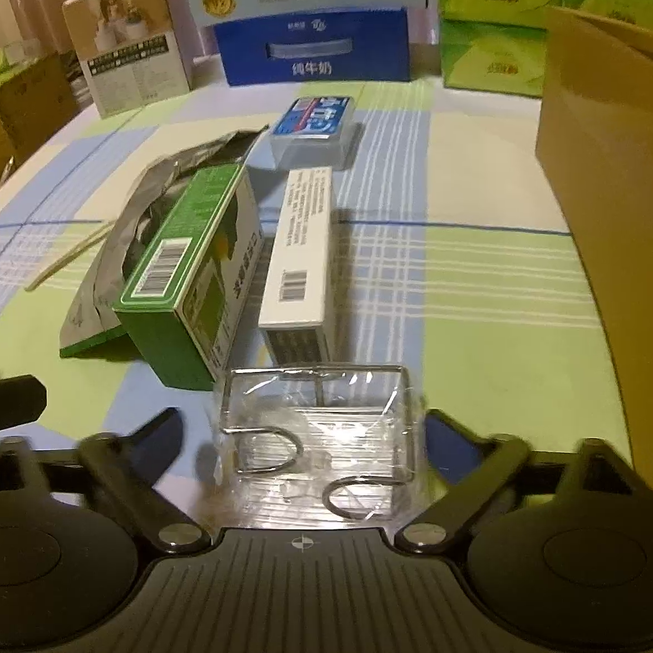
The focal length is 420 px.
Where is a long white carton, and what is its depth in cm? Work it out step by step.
Position in the image: (303, 258)
Edges: (268, 267), (332, 266)
Apparent span = sqrt((332 - 268)^2 + (267 - 266)^2) = 64 px
Real span ≈ 2.8 cm
Depth = focal length * real span / apparent span = 420 * 2.8 / 64 = 18.4 cm
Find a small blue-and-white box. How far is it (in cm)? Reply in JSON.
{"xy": [317, 124], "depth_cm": 28.5}
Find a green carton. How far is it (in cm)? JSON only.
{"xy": [191, 274], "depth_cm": 16.3}
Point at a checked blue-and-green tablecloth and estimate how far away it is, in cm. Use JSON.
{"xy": [470, 285], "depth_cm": 20.8}
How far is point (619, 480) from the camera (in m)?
0.06
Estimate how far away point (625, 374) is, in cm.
14.5
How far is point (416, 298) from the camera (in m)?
0.21
